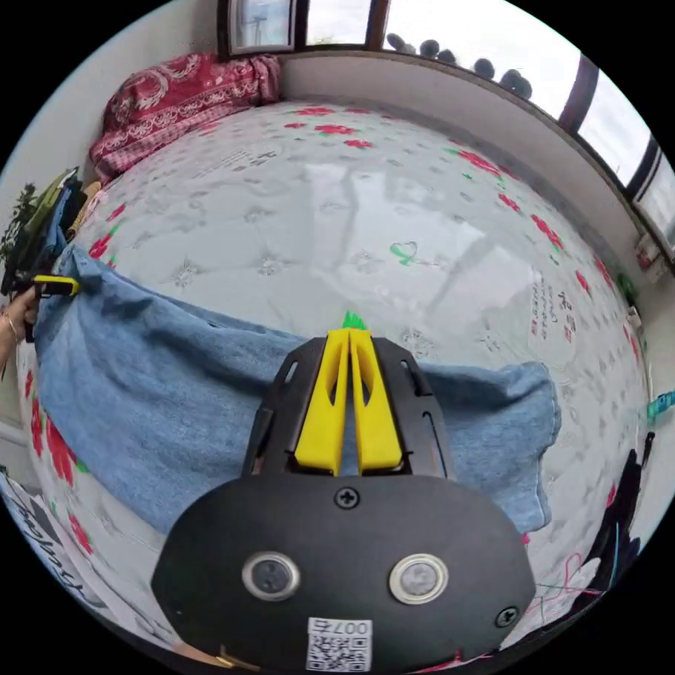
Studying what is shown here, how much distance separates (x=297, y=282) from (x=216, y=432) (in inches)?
6.75

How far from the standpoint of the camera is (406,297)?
225 millimetres

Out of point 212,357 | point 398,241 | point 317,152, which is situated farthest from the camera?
point 317,152

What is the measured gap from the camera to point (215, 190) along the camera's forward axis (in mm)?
301

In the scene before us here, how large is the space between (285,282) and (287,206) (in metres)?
0.15

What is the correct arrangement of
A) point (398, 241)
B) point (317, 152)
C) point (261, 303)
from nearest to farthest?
point (261, 303), point (398, 241), point (317, 152)

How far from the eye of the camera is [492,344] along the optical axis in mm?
211

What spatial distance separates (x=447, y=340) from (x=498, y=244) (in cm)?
25.6

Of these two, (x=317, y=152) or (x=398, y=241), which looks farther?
(x=317, y=152)

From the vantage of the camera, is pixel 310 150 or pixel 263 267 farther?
pixel 310 150

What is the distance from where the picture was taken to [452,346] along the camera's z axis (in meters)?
0.21

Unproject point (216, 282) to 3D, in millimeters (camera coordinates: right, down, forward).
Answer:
(-143, -65, 219)

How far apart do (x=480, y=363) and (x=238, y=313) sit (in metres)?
0.27

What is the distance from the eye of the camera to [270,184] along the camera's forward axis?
30.6cm

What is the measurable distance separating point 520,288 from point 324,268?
1.017ft

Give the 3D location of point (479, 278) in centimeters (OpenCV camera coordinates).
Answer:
(20.2, -8.4, 24.9)

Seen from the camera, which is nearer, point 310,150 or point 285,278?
point 285,278

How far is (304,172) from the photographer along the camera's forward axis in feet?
1.07

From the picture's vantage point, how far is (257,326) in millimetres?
192

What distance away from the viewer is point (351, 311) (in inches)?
8.42

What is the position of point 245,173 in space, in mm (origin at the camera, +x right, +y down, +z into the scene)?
(-191, -337, 327)

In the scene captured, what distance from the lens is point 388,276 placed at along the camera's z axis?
23.5cm

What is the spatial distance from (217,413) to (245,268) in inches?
6.47
